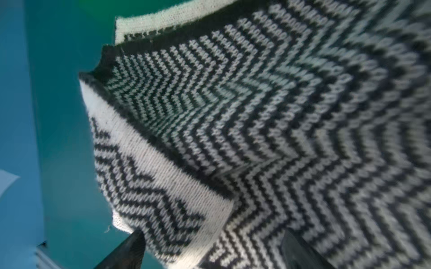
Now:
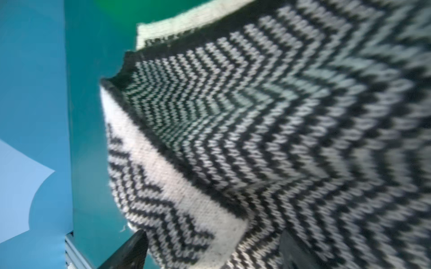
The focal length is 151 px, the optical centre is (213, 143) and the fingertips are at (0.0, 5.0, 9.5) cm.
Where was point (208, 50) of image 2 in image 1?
[190, 47]
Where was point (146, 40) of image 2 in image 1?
[126, 35]
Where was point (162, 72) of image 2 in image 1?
[145, 68]
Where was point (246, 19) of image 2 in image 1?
[226, 19]
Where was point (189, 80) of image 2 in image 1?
[173, 75]
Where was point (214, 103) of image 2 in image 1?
[198, 96]
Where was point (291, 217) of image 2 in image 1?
[270, 195]
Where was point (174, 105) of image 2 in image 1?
[159, 100]
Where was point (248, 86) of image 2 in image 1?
[229, 80]
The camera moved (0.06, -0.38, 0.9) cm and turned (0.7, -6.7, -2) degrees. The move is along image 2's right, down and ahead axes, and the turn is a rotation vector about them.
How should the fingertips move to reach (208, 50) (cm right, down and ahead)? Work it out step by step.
Same point in image 1: (190, 47)
Lens distortion: small
With the camera's turn undone = (190, 47) rotated by (-0.7, 6.7, 2) degrees = (211, 50)
Shift in x = 211 - 208 = 3 px, too small to triangulate
Estimated depth ~ 12.3 cm
Right of the camera ~ -0.4 cm
Down from the camera ~ -7.1 cm
From the fingertips = (right, down, depth) - fingertips = (-0.4, -7.1, 12.3) - (0.0, 5.0, 9.5) = (-0.4, -12.1, 2.8) cm
Between the fingers? no
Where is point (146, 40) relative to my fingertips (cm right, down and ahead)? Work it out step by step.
Same point in image 1: (126, 35)
Lens distortion: small
With the camera's turn undone = (126, 35) rotated by (-0.7, 6.7, 2) degrees = (152, 41)
Shift in x = 152 - 146 = 6 px, too small to triangulate
Estimated depth ~ 16.7 cm
Right of the camera ~ -7.4 cm
Down from the camera ~ -10.7 cm
From the fingertips = (right, down, depth) - fingertips = (-7.4, -10.7, 16.7) - (0.0, 5.0, 9.5) = (-7.4, -15.7, 7.2) cm
Between the fingers? no
